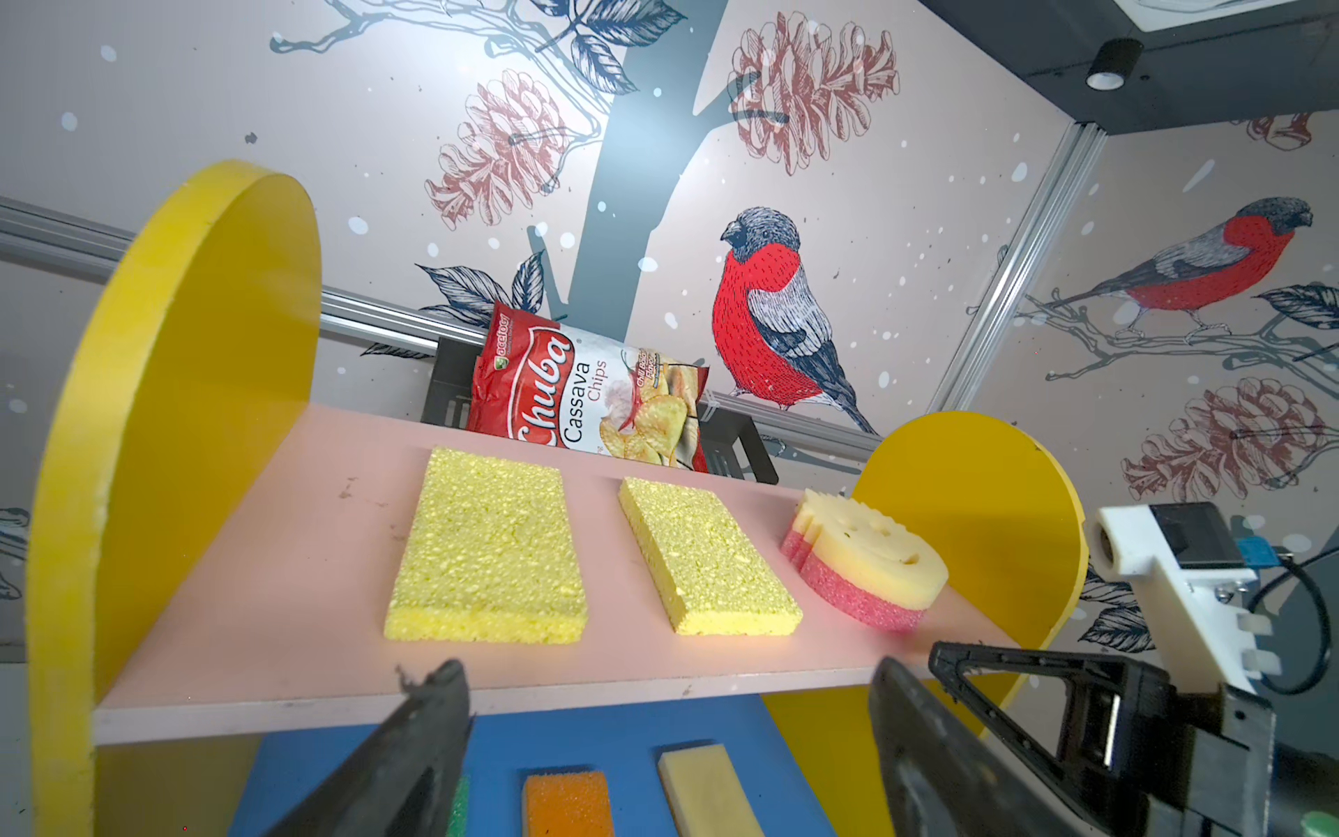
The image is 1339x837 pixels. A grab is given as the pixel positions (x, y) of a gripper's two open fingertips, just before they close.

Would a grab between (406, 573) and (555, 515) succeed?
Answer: No

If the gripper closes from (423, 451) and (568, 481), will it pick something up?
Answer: No

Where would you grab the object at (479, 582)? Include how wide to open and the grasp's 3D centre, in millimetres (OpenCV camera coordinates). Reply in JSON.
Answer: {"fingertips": [[393, 529], [578, 549]], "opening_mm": 90, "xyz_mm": [-88, 62, 238]}

